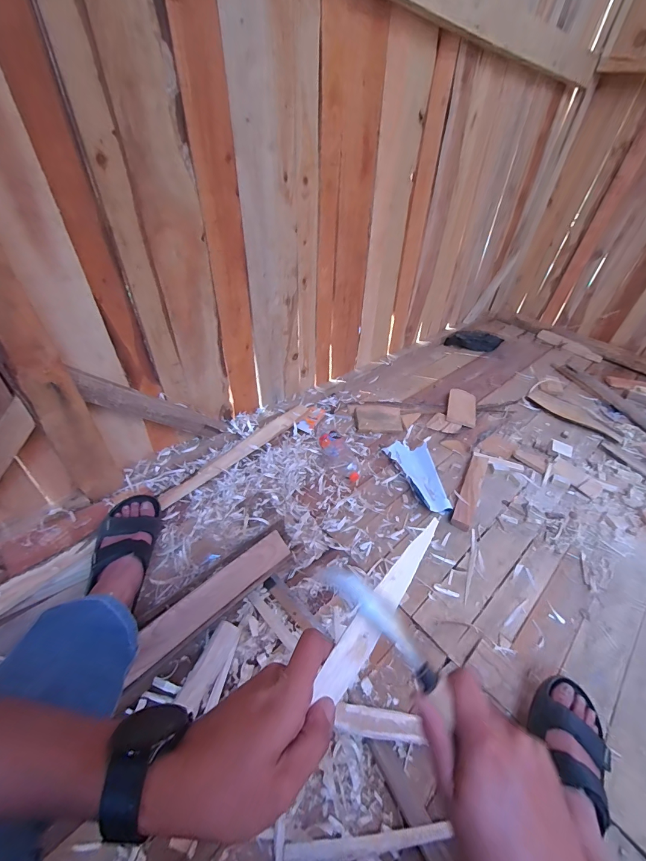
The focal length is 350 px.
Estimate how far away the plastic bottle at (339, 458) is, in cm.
100.1
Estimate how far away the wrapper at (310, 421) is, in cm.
113.7
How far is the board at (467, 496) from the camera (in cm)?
97.6
